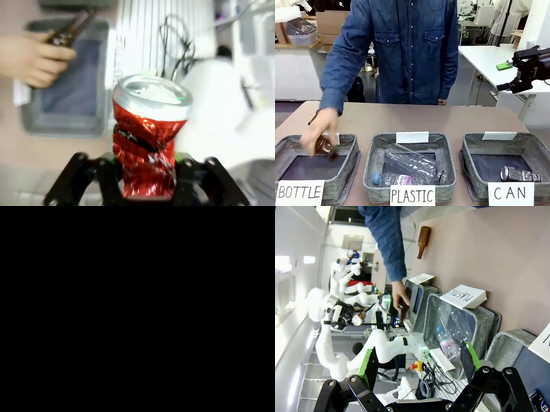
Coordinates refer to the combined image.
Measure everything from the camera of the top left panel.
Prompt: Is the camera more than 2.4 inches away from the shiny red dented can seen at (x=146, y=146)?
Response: yes

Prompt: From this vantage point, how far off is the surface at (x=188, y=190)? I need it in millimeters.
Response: It's about 79 millimeters away.

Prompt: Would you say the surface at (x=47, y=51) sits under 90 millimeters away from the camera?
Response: no

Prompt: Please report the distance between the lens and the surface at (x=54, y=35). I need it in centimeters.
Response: About 22.5 centimeters from the camera.

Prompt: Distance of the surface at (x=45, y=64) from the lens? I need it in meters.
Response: Somewhere near 0.212 meters.

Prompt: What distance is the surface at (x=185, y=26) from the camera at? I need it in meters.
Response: Depth: 0.624 meters.

